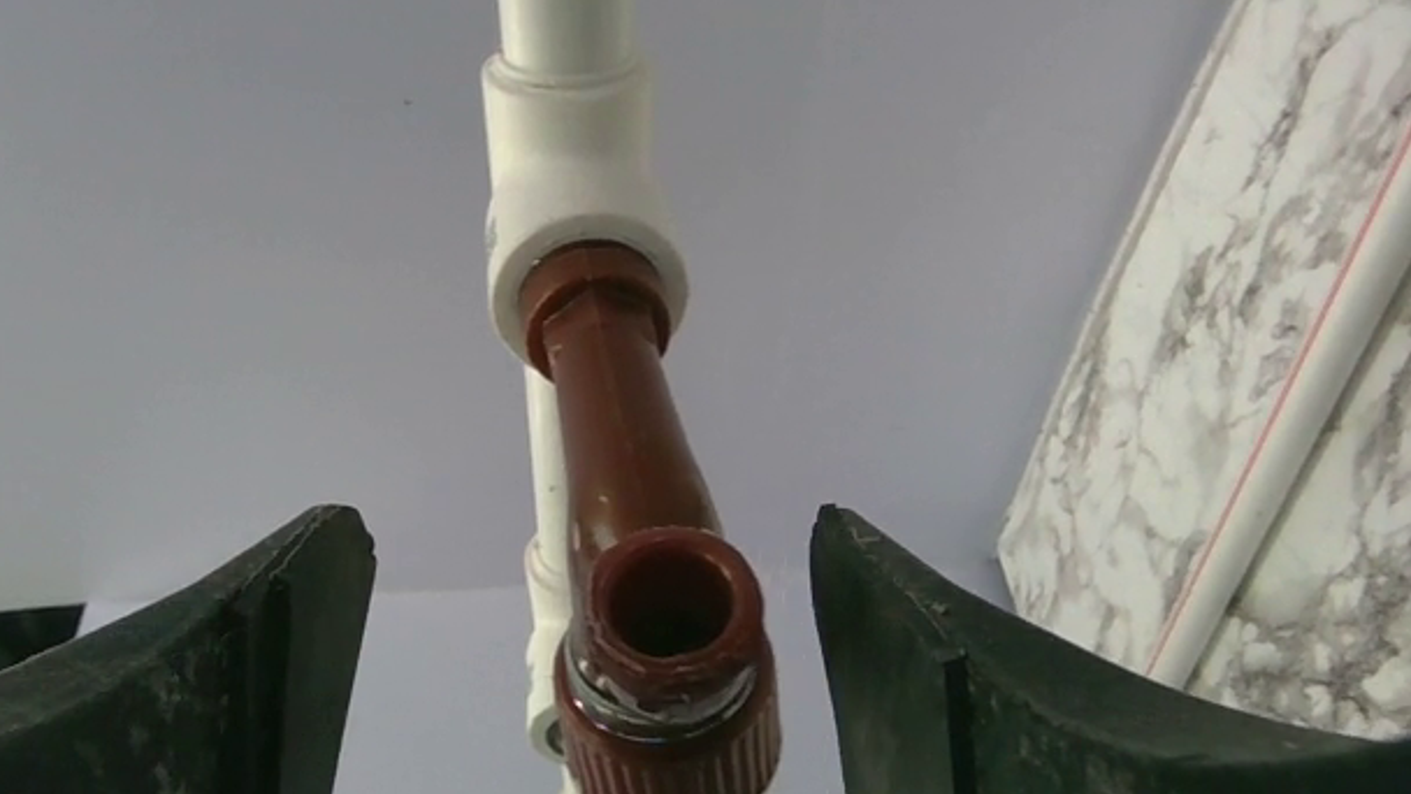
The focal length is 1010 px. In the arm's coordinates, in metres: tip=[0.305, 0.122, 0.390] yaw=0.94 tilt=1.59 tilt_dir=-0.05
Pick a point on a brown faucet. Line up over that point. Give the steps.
Brown faucet: pixel (669, 713)
Going straight down, the gripper lands: right of the picture
Error right in the picture ≈ -0.033 m
Error up in the picture ≈ 0.020 m
Picture right, in the arm's axes = (cos(yaw), sin(yaw)) = (cos(0.94), sin(0.94)) = (0.590, 0.808)
Picture up, in the arm's axes = (-sin(yaw), cos(yaw)) = (-0.808, 0.590)
Move = error right * picture right + error up * picture up = -0.033 * (0.590, 0.808) + 0.020 * (-0.808, 0.590) = (-0.036, -0.015) m
New position = tip + move = (0.305, 0.122) + (-0.036, -0.015) = (0.269, 0.107) m
Distance to move = sqrt((-0.036)^2 + (-0.015)^2) = 0.039 m
Lined up already (within 0.02 m)? 0.039 >= 0.02, so no
